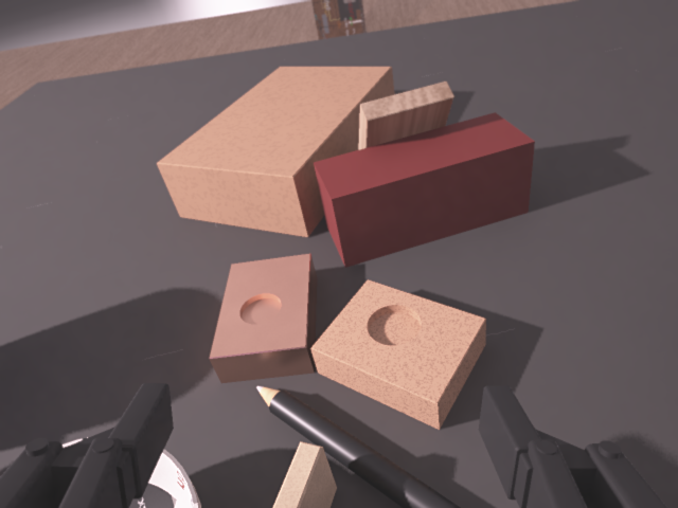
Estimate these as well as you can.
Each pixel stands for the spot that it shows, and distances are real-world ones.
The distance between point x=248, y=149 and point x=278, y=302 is 133 millimeters.
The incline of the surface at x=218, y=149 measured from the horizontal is 0 degrees.
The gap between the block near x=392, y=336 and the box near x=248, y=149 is 83 millimeters.
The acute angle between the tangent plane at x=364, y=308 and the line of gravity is 90 degrees.
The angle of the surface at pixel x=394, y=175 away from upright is 89 degrees.
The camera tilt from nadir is 51 degrees.
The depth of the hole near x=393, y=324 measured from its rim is 6 millimeters.
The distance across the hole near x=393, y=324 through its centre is 27 millimeters.
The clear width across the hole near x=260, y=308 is 23 millimeters.
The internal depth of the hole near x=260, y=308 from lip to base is 4 millimeters.
